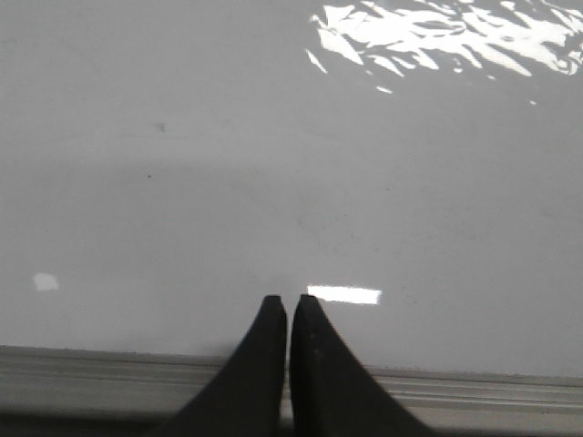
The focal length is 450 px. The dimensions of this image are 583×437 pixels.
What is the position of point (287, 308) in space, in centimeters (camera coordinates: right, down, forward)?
(-0.1, 2.5, 10.3)

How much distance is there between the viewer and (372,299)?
14.9cm

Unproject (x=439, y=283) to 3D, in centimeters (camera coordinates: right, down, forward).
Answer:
(4.9, 2.8, 15.1)

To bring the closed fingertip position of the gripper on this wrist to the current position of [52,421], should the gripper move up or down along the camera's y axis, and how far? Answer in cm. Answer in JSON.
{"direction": "down", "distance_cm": 3.3}

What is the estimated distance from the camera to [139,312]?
5.85 inches

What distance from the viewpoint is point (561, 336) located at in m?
0.147

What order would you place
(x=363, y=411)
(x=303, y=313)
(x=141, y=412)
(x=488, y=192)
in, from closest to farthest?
(x=363, y=411), (x=303, y=313), (x=141, y=412), (x=488, y=192)

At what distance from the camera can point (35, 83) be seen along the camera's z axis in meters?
0.157

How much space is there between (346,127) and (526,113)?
67 mm

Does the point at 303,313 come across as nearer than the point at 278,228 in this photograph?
Yes

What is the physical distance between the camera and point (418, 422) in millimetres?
66

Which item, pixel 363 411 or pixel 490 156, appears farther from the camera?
pixel 490 156

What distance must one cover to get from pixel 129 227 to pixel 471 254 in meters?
0.115

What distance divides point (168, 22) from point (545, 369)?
0.173 m

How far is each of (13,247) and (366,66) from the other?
5.34 inches

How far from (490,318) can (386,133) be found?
0.071 metres

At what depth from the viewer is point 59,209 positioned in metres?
0.152

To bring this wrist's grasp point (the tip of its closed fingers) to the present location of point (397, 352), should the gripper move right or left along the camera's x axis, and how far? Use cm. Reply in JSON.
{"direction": "right", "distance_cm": 3.5}

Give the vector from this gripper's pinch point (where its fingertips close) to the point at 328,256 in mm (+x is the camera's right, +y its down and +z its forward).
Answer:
(13, -14, 34)

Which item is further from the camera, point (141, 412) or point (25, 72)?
point (25, 72)

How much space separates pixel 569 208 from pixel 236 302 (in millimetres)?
120

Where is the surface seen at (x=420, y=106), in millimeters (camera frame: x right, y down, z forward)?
(46, -34, 162)

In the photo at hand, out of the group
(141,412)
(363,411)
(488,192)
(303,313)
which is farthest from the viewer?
(488,192)

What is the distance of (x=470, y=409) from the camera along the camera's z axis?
0.476 ft

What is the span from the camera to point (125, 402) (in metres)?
0.140

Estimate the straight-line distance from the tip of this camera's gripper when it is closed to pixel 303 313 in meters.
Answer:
0.018

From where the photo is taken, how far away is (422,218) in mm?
155
